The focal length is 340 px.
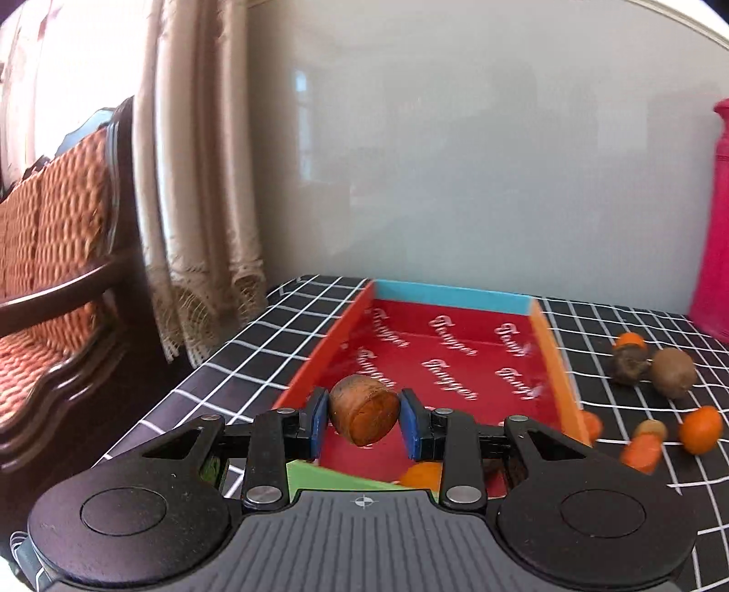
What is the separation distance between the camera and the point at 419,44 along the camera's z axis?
0.384m

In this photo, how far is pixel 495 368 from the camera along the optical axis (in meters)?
0.297

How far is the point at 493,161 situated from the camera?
1.415 feet

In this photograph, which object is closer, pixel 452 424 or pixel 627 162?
pixel 452 424

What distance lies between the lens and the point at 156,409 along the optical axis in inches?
9.54

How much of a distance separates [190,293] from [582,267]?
0.612 meters

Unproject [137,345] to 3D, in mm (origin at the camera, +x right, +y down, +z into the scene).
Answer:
(-442, 60, 555)

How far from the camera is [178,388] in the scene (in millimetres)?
270

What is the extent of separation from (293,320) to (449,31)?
47.5cm

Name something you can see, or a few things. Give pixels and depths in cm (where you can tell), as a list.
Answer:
- red tray [460, 364]: 30.3 cm
- wooden chair [59, 255]
- orange fruit [422, 474]
- curtain [201, 182]: 46.4 cm
- dark fruit [628, 362]: 25.0 cm
- kiwi [673, 379]

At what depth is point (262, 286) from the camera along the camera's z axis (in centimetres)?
57.1

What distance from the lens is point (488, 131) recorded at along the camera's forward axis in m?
0.415

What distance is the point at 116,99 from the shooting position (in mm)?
530

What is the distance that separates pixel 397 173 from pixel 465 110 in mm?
145

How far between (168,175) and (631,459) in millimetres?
617

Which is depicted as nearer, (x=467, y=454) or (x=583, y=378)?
(x=467, y=454)

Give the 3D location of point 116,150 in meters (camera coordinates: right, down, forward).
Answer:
(-0.462, -0.308, 0.454)

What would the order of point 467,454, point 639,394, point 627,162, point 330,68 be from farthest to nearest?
1. point 330,68
2. point 627,162
3. point 639,394
4. point 467,454
